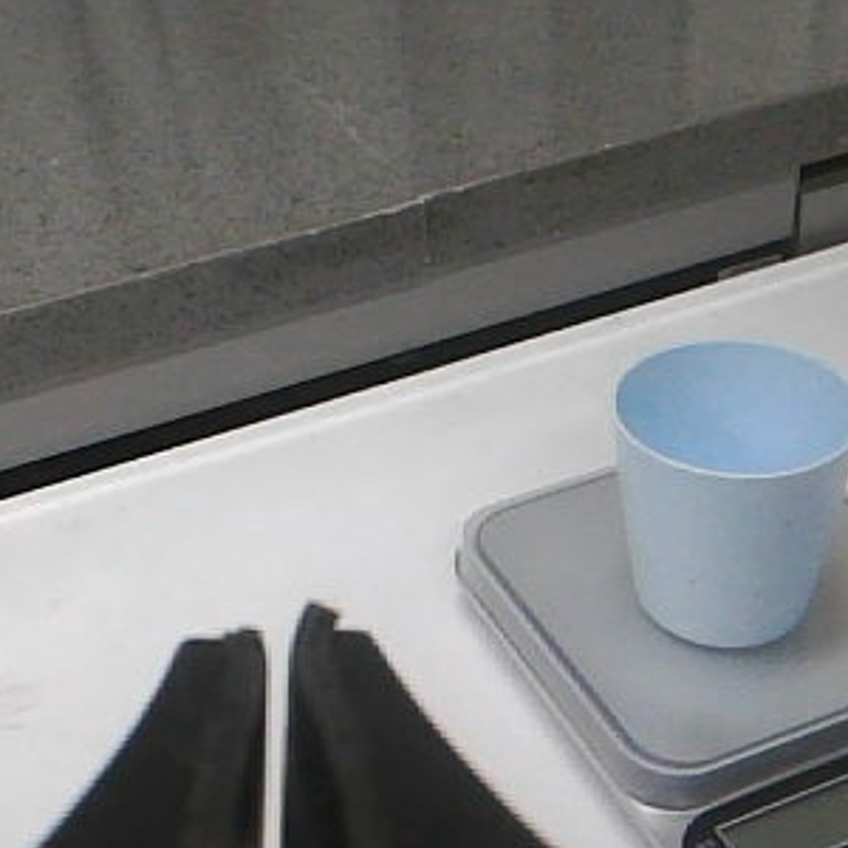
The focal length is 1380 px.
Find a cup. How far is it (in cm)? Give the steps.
Location: (739, 431)
Endpoints: (737, 343), (737, 645)
Span in pixels = 645 - 343 = 302 px
Real span ≈ 10.0 cm
Depth = focal length × real span / span in pixels = 1380 × 10.0 / 302 = 45.7 cm
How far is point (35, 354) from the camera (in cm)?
61.4
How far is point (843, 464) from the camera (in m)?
0.418
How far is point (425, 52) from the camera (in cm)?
80.3
